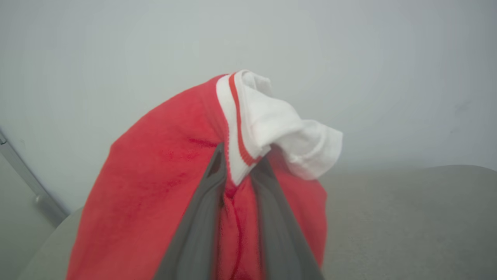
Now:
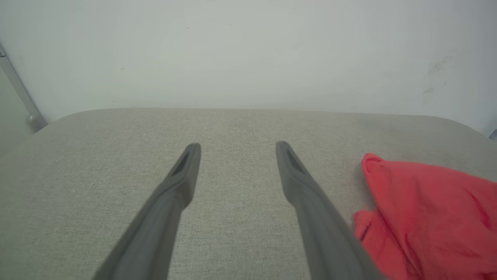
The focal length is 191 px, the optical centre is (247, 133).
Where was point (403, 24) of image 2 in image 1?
[426, 73]
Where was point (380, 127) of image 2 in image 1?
[423, 206]
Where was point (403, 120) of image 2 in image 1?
[443, 187]
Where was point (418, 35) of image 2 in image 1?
[442, 81]
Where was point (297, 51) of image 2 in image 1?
[315, 112]
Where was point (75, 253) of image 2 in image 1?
out of view
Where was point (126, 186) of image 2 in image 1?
out of view
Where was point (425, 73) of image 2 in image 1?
[451, 116]
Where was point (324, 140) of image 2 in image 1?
[370, 242]
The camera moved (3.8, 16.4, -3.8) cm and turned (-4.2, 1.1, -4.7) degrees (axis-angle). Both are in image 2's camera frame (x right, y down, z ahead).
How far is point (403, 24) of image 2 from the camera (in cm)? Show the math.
In image 1: (426, 73)
Lens distortion: too large to triangulate
Estimated depth ≈ 55.2 cm
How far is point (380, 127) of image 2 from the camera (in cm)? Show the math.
In image 1: (423, 206)
Lens distortion: too large to triangulate
Estimated depth ≈ 42.9 cm
